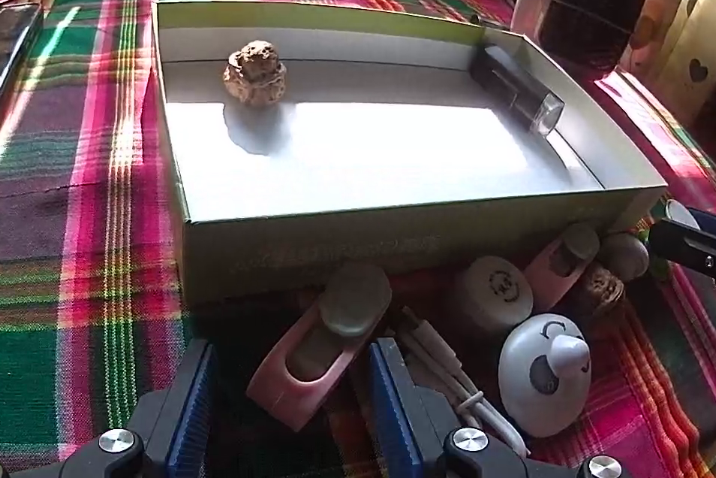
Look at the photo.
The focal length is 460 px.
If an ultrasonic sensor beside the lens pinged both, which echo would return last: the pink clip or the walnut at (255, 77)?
the walnut
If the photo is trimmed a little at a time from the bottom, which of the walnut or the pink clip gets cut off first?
the pink clip
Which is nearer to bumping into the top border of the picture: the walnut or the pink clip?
the walnut
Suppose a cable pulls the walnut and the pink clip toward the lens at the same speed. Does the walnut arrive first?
no
